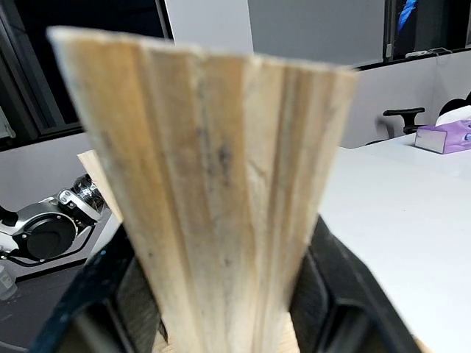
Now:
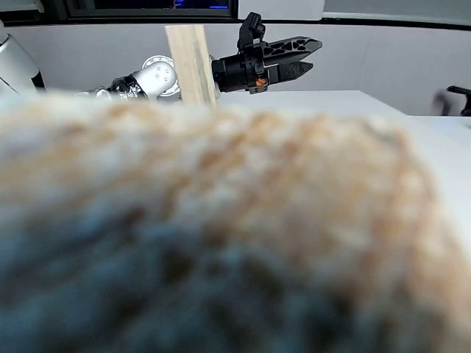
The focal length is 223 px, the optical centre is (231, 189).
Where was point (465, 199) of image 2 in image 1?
[419, 214]
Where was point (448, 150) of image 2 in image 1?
[392, 171]
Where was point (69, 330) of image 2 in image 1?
on the gripper
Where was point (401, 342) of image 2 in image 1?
out of view
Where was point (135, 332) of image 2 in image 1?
on the gripper
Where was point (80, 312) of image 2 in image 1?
on the gripper
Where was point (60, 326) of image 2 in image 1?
on the gripper
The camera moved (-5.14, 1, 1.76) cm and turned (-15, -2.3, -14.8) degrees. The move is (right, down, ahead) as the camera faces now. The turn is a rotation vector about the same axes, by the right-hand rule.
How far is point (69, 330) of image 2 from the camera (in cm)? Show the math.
In image 1: it moves with the camera, so can't triangulate
Estimated depth ~ 6.1 cm
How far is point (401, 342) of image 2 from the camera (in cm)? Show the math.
In image 1: out of view, so can't triangulate
Estimated depth ~ 8.5 cm
